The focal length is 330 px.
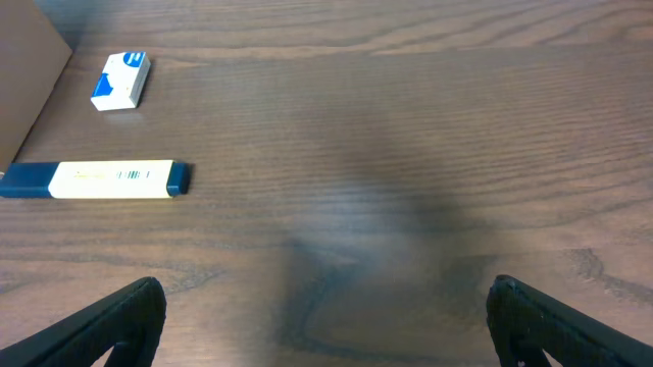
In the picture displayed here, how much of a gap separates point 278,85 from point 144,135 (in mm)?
108

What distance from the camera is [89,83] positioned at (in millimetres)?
277

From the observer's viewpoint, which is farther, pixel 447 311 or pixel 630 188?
pixel 630 188

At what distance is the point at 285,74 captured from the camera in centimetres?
27.3

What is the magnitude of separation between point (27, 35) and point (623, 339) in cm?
37.5

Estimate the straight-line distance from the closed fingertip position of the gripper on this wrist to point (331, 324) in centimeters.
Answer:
9.0

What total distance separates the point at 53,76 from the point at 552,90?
1.338 ft

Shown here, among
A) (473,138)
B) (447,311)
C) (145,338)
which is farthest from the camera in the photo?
(473,138)

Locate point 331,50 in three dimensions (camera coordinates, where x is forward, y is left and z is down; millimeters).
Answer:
(287, -7, -114)

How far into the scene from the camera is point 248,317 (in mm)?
178

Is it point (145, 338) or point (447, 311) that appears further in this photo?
point (447, 311)

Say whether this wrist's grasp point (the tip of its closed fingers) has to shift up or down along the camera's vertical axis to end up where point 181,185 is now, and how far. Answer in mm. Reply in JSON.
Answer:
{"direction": "up", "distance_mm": 33}

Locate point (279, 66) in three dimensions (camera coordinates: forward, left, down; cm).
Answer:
(27.8, 3.7, -9.7)

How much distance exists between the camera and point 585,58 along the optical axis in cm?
27.1

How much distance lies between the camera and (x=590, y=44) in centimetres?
27.9

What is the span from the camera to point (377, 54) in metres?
0.282

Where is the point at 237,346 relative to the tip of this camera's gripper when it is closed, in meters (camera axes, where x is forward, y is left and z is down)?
(0.076, 0.045, 0.051)

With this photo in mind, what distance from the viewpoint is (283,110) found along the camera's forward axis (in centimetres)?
25.3

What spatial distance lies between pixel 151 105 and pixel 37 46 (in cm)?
10.8

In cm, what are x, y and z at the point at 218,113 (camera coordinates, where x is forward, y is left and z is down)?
(25.3, 8.0, -5.2)

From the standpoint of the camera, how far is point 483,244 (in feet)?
0.638

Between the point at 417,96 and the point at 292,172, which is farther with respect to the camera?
the point at 417,96

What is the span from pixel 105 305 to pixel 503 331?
0.099 m

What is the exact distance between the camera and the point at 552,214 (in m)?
0.202

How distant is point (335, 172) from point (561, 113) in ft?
0.575

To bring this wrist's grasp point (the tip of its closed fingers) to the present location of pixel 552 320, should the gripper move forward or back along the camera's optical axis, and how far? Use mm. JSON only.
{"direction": "back", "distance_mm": 26}

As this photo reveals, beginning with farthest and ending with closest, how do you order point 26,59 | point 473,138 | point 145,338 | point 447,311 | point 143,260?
point 26,59
point 473,138
point 143,260
point 447,311
point 145,338
